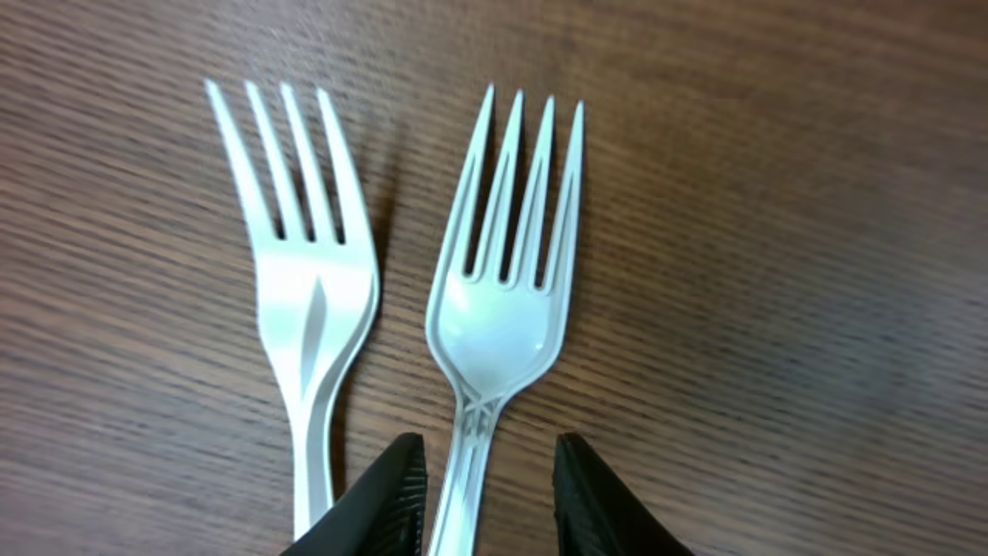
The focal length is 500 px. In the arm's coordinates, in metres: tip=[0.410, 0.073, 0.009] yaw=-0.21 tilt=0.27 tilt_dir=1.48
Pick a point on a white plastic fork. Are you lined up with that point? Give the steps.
White plastic fork: pixel (317, 272)
Where the gripper would land: (493, 417)
Gap right in the picture ≈ -0.038 m
Gap up in the picture ≈ 0.032 m
Picture right, in the arm's axes = (cos(yaw), sin(yaw)) = (cos(-0.21), sin(-0.21)) = (0.978, -0.208)
Picture up, in the arm's axes = (-sin(yaw), cos(yaw)) = (0.208, 0.978)
Move = gap right * picture right + gap up * picture up = -0.038 * (0.978, -0.208) + 0.032 * (0.208, 0.978) = (-0.031, 0.039) m
New position = tip + move = (0.410, 0.073) + (-0.031, 0.039) = (0.379, 0.112) m
Length of the move = sqrt((-0.031)^2 + 0.039^2) = 0.050 m
Lined up (within 0.02 m)? 0.050 >= 0.02, so no
